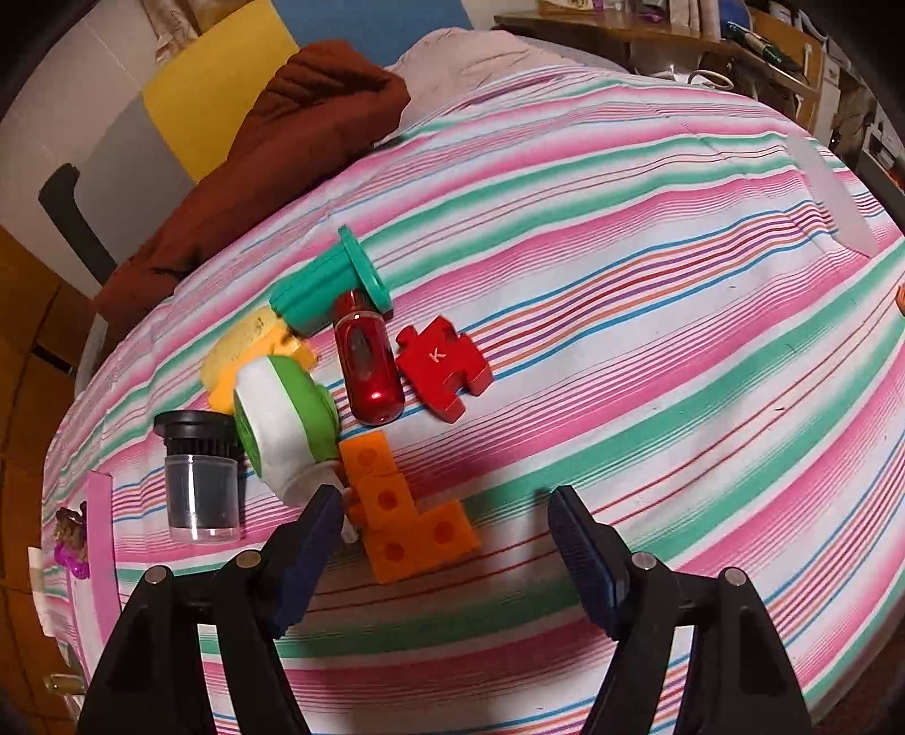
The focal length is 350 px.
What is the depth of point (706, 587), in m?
0.061
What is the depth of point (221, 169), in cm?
31.5
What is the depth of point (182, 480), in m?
0.131
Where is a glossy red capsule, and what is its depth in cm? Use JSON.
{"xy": [368, 368], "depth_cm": 15.0}
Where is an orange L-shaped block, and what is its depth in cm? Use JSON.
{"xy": [408, 519], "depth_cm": 12.0}
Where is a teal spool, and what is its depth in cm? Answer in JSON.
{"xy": [334, 282], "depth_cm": 17.1}
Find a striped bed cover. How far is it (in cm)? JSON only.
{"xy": [622, 338], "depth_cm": 14.3}
